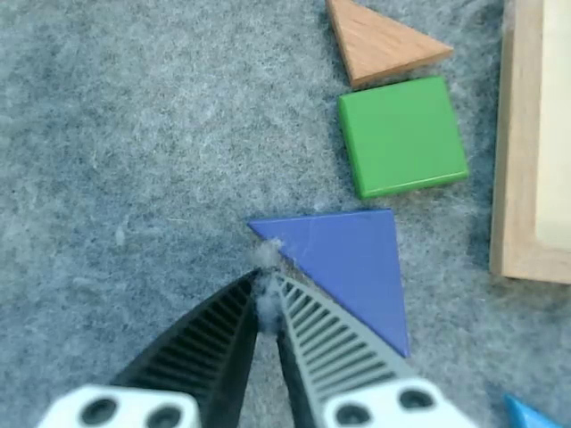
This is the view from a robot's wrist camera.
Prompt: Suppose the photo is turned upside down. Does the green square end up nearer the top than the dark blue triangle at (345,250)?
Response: no

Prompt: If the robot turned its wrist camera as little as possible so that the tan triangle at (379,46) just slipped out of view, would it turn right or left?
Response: left

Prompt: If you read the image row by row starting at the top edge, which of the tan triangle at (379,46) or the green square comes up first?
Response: the tan triangle

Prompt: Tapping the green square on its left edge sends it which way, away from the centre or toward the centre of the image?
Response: away from the centre

